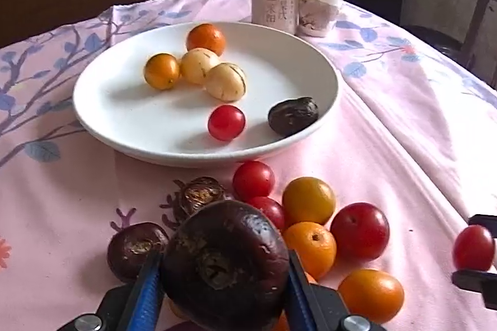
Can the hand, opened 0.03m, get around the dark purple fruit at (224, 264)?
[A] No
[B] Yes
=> A
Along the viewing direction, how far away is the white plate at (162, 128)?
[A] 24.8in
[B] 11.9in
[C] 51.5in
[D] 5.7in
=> B
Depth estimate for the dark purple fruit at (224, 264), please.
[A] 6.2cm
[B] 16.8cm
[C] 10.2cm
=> C
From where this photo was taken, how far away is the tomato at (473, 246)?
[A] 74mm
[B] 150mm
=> B
